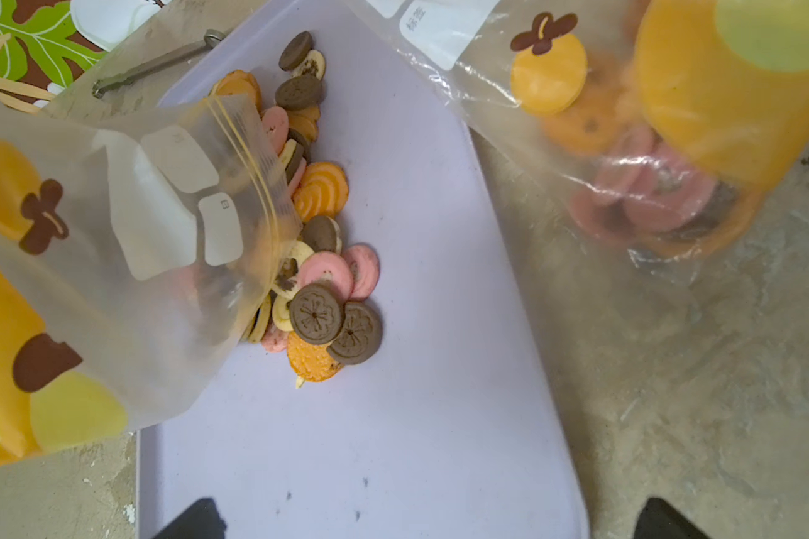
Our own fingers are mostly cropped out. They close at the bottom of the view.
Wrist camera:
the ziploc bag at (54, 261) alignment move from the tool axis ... left 121 millimeters; up 33 millimeters
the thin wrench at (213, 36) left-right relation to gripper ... left
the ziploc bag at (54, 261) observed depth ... 136 millimeters
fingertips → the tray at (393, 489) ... 111 millimeters
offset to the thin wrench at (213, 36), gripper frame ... left 179 millimeters; up 101 millimeters; forward 332 millimeters
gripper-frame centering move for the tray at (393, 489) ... left 17 millimeters; down 81 millimeters
